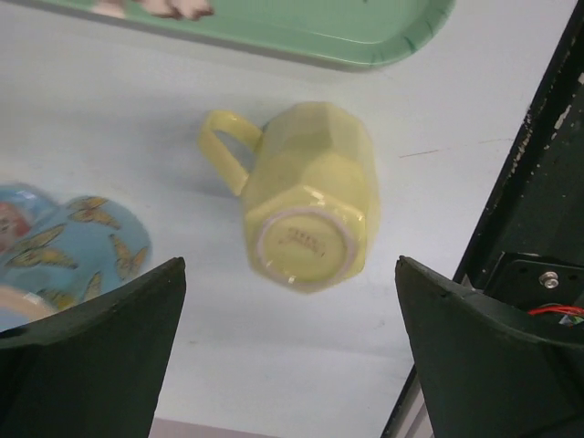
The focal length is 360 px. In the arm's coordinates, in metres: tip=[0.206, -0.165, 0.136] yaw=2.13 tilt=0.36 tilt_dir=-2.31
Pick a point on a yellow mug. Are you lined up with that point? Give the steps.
Yellow mug: at (308, 195)
Spot straight below the gripper: (295, 236)
Error right in the picture: about 0.006 m
Error up in the picture: about 0.020 m
Picture right, in the arm's axes = (cos(yaw), sin(yaw)) = (cos(2.13), sin(2.13)) = (-0.531, 0.848)
Picture up, in the arm's axes = (-sin(yaw), cos(yaw)) = (-0.848, -0.531)
Move = error right * picture right + error up * picture up = 0.006 * (-0.531, 0.848) + 0.020 * (-0.848, -0.531) = (-0.020, -0.006) m
Target = tip + move = (0.206, -0.165) + (-0.020, -0.006) = (0.186, -0.171) m
Length of the move = sqrt((-0.020)^2 + (-0.006)^2) = 0.021 m
Lined up (within 0.02 m)? 0.021 >= 0.02, so no
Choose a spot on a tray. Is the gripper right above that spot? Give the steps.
Tray: at (358, 32)
Spot straight below the gripper: (295, 236)
Error right in the picture: about 0.029 m
Error up in the picture: about 0.080 m
Picture right, in the arm's axes = (cos(yaw), sin(yaw)) = (cos(2.13), sin(2.13)) = (-0.531, 0.848)
Picture up, in the arm's axes = (-sin(yaw), cos(yaw)) = (-0.848, -0.531)
Move = error right * picture right + error up * picture up = 0.029 * (-0.531, 0.848) + 0.080 * (-0.848, -0.531) = (-0.083, -0.018) m
Target = tip + move = (0.206, -0.165) + (-0.083, -0.018) = (0.123, -0.183) m
Length of the move = sqrt((-0.083)^2 + (-0.018)^2) = 0.085 m
Lined up (within 0.02 m)? 0.085 >= 0.02, so no
